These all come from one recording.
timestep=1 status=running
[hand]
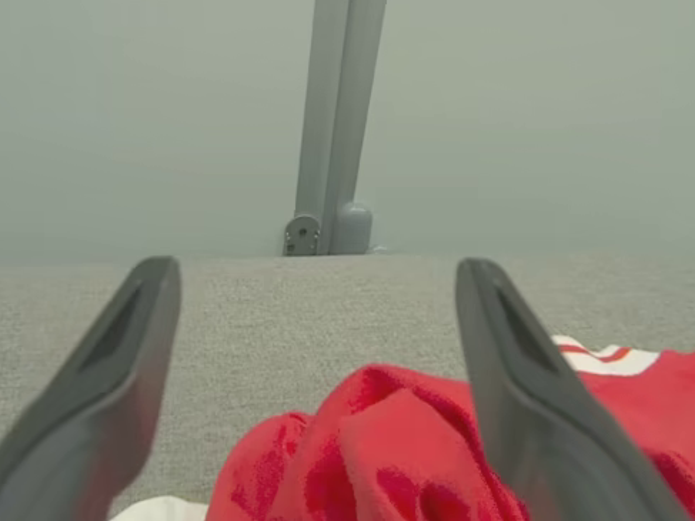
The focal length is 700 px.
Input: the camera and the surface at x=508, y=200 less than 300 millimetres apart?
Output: no
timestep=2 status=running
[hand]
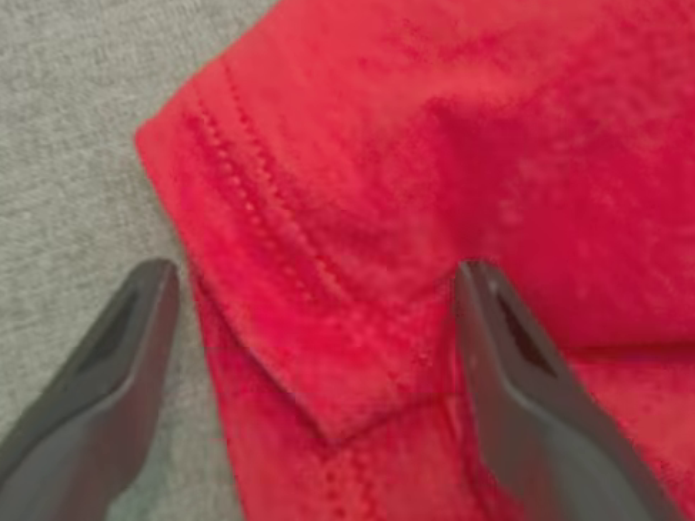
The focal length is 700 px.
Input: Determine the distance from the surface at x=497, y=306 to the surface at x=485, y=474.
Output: roughly 22 millimetres
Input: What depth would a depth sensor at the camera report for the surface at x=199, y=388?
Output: roughly 101 millimetres
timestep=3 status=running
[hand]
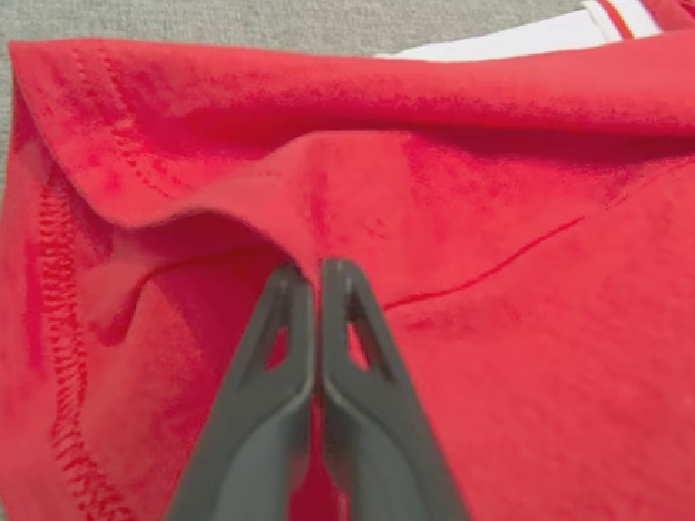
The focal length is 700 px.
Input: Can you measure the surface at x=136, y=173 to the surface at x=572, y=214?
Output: roughly 91 millimetres
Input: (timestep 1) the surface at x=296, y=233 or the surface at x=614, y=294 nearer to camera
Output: the surface at x=614, y=294
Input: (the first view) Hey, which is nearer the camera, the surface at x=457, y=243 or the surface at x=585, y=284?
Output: the surface at x=585, y=284
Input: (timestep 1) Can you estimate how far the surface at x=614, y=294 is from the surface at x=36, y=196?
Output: roughly 491 millimetres
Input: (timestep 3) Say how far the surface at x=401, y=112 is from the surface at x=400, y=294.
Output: roughly 38 millimetres
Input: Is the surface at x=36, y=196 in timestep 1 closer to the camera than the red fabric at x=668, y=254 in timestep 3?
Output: no
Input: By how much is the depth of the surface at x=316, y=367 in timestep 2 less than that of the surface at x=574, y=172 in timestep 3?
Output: 57 millimetres
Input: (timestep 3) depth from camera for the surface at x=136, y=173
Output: roughly 140 millimetres
